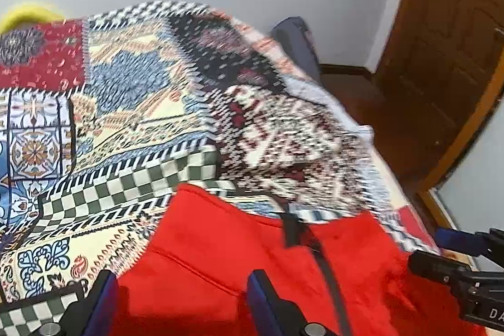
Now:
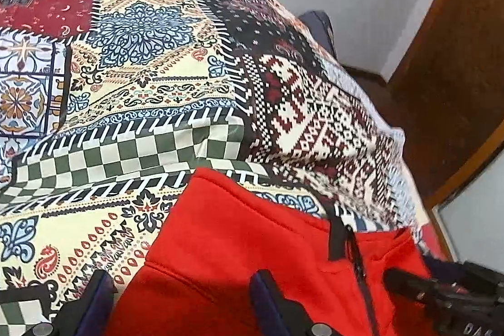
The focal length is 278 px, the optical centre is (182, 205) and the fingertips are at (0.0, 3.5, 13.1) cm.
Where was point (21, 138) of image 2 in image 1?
[43, 180]
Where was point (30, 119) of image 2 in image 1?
[48, 165]
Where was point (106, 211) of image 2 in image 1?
[116, 228]
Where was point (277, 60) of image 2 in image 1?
[241, 90]
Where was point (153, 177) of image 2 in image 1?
[147, 201]
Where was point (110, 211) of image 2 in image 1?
[119, 228]
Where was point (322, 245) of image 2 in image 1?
[276, 235]
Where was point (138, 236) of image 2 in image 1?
[139, 242]
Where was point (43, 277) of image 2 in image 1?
[77, 277]
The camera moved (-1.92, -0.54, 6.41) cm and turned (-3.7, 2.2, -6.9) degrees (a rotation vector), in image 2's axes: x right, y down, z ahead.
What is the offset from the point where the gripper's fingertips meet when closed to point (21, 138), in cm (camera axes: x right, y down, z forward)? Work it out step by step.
In image 1: (43, 180)
Lens distortion: too large to triangulate
Estimated depth ≈ 22.4 cm
Right of the camera ≈ -15.0 cm
Down from the camera ≈ -6.3 cm
From the fingertips = (right, down, depth) - fingertips = (-15.0, -6.3, 22.4) - (0.0, 3.5, 13.1) = (-15.0, -9.8, 9.3) cm
If I closed now, would that point be between the fingertips? no
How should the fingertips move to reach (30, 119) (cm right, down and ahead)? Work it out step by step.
In image 1: (48, 165)
Lens distortion: too large to triangulate
Estimated depth ≈ 22.4 cm
Right of the camera ≈ -14.3 cm
Down from the camera ≈ -8.0 cm
From the fingertips = (right, down, depth) - fingertips = (-14.3, -8.0, 22.4) - (0.0, 3.5, 13.1) = (-14.3, -11.5, 9.3) cm
If I closed now, would that point be between the fingertips? no
